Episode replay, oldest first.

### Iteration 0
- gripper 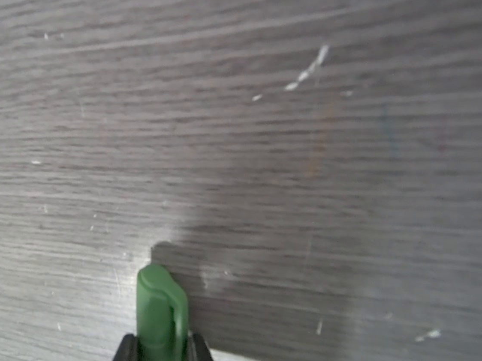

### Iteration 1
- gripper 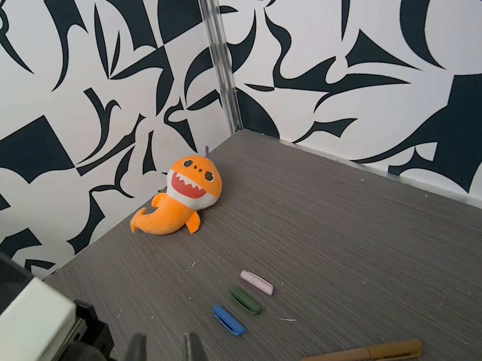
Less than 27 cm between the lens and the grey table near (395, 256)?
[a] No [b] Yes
[a]
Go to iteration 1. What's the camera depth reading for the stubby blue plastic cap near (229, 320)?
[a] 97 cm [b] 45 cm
[b]
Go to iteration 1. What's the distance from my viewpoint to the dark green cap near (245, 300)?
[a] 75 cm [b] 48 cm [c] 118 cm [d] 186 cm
[b]
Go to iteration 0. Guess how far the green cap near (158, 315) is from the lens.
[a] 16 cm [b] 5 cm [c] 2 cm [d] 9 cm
[d]
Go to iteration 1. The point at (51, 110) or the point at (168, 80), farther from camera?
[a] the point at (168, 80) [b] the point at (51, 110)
[a]
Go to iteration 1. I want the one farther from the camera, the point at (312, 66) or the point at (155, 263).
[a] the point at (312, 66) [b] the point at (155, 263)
[a]
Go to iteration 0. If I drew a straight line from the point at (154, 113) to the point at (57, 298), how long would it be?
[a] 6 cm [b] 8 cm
[b]
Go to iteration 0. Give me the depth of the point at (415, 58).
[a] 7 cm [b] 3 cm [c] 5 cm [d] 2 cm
[a]
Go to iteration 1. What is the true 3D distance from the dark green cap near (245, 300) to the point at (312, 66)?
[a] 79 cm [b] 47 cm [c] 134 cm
[b]
